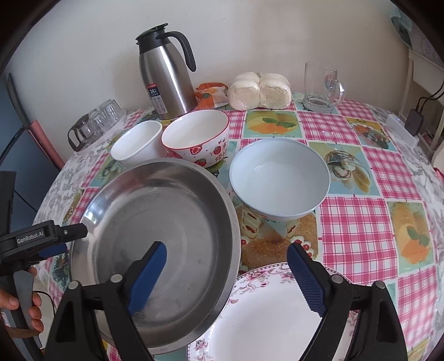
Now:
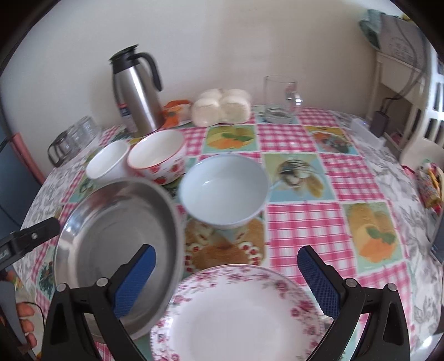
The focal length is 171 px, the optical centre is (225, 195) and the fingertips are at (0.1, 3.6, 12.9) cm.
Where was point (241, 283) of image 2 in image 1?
[294, 283]
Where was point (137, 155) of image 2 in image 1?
[172, 136]
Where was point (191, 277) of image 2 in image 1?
[242, 276]
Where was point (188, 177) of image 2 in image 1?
[237, 160]
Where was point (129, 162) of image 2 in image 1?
[162, 142]
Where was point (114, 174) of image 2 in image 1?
[145, 156]
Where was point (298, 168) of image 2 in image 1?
[344, 159]
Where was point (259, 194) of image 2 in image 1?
[320, 184]
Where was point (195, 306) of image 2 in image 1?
[241, 308]
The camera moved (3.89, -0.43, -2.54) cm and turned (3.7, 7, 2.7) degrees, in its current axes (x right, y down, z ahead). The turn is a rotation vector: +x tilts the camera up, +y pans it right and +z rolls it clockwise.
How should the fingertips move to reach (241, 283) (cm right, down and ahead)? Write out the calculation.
Match in image 1: (294, 283)
Lens distortion: too large to triangulate
Depth ~ 17.5 cm
Right of the camera ~ 1.8 cm
Down from the camera ~ 10.0 cm
Offset = (right, down, depth) - fingertips = (1.8, 10.0, 17.5) - (0.1, 3.6, 12.9) = (1.7, 6.4, 4.6) cm
If I closed now, would that point be between the fingertips? no
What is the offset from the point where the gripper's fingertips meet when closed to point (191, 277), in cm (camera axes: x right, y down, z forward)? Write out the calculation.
Match in image 1: (242, 276)
Lens distortion: too large to triangulate
Depth ~ 16.7 cm
Right of the camera ~ -3.7 cm
Down from the camera ~ 8.8 cm
Offset = (right, down, depth) - fingertips = (-3.7, 8.8, 16.7) - (0.1, 3.6, 12.9) = (-3.8, 5.2, 3.8) cm
If I closed now, would that point be between the fingertips? no
